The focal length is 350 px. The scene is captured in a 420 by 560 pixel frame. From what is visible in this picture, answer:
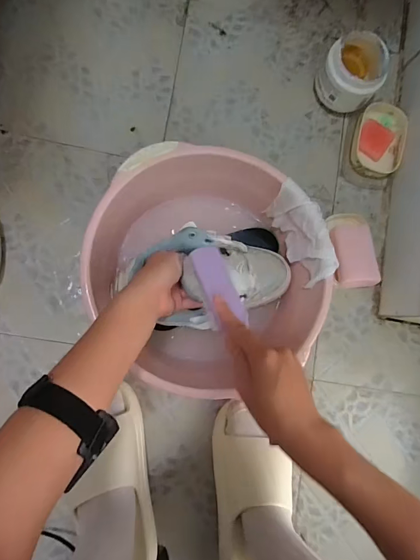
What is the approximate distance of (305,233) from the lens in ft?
1.539

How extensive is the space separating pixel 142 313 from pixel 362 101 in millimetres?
518

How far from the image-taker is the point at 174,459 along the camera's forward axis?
531mm

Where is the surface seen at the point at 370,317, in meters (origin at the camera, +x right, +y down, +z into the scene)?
(0.274, 0.064, 0.605)

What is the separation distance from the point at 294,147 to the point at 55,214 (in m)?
0.411

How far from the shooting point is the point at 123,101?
1.901ft

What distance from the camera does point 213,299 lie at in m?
0.390

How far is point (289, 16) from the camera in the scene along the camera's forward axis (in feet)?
2.103

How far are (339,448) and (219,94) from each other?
558 mm

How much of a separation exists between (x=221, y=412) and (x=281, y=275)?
8.73 inches

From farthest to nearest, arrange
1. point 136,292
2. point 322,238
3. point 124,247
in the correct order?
1. point 124,247
2. point 322,238
3. point 136,292

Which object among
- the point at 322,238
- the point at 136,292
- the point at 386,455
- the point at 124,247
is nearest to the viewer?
the point at 136,292

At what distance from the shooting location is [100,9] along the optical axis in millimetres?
588

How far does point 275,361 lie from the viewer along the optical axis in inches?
13.41

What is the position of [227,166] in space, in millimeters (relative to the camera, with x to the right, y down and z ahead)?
(26, -170, 532)

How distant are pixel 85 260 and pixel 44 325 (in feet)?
0.572

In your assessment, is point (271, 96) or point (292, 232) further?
point (271, 96)

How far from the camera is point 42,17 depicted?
56.8 cm

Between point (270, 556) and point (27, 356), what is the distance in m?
0.403

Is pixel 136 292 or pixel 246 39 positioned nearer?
pixel 136 292

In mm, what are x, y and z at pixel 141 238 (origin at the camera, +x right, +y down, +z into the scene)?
(-102, -62, 529)

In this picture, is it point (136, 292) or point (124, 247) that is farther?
point (124, 247)

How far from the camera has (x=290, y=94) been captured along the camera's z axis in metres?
0.623
